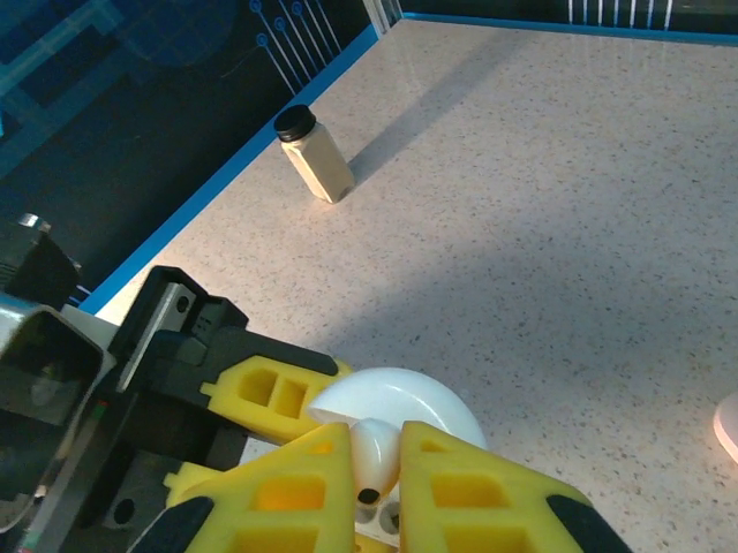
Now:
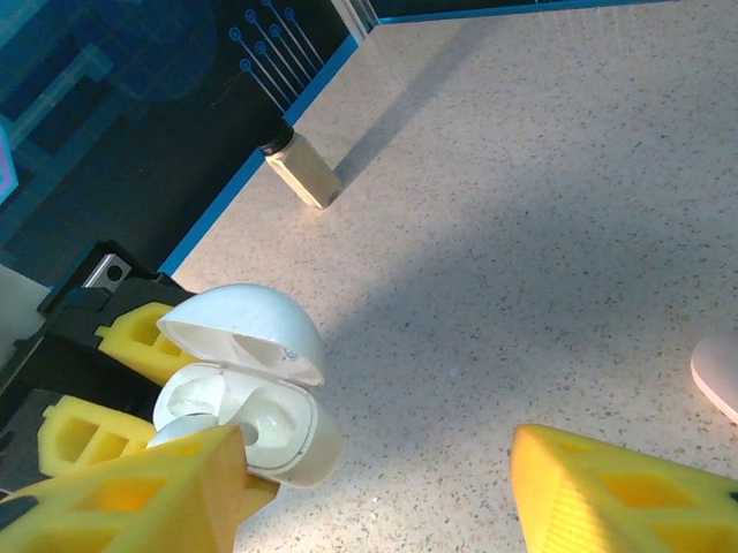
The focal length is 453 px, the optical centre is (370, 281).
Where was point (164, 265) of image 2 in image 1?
[152, 237]
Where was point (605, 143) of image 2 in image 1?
[636, 179]
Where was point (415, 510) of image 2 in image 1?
hidden
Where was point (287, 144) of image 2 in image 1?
[308, 133]
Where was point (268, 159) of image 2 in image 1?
[284, 145]
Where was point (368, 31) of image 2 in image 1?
[391, 24]
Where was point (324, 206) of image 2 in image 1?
[334, 201]
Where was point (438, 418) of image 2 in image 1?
hidden
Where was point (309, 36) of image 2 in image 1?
[330, 19]
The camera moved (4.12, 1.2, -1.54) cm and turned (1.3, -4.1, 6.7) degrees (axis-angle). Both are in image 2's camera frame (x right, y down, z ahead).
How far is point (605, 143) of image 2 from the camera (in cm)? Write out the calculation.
In image 1: (636, 179)
Lens distortion: small
Without the rotation = (636, 179) rotated by (-1.3, 4.1, -6.7) degrees = (666, 152)
Parallax in x = 666 - 605 = 61 px
Pixels from centre = 666 - 370 = 296 px
Depth = (focal length * move right - pixels from centre * move ahead) / parallax = (453 * 4.12 - 296 * (-1.54)) / 61 = (1866.36 - (-455.84)) / 61 = 2322.2 / 61 = 38.1 cm
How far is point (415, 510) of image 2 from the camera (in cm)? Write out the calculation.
In image 1: hidden, so can't triangulate
Depth by eye: about 31.0 cm
